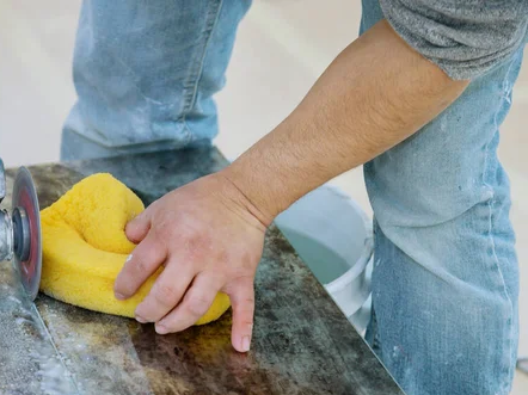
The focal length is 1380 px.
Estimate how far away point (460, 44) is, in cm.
119.3
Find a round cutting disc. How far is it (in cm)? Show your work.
Pixel: (26, 233)
Endpoints: (23, 167), (31, 298)
Size in pixels = √((31 - 23)² + (298 - 167)²) = 131 px
Real size ≈ 13.0 cm
Distance = focal length × real size / size in pixels = 1380 × 13.0 / 131 = 136.9 cm
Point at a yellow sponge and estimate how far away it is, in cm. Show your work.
Pixel: (96, 247)
Endpoints: (60, 199), (198, 323)
Size in pixels = √((198 - 60)² + (323 - 199)²) = 186 px
Real size ≈ 19.1 cm
Distance = focal length × real size / size in pixels = 1380 × 19.1 / 186 = 141.7 cm
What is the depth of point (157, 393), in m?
1.287
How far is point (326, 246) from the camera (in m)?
1.761
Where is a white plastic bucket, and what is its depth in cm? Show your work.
Pixel: (335, 247)
Endpoints: (309, 192), (363, 334)
Size in pixels = √((363 - 309)² + (334 - 192)²) = 152 px
Real size ≈ 19.1 cm
Distance = focal length × real size / size in pixels = 1380 × 19.1 / 152 = 173.4 cm
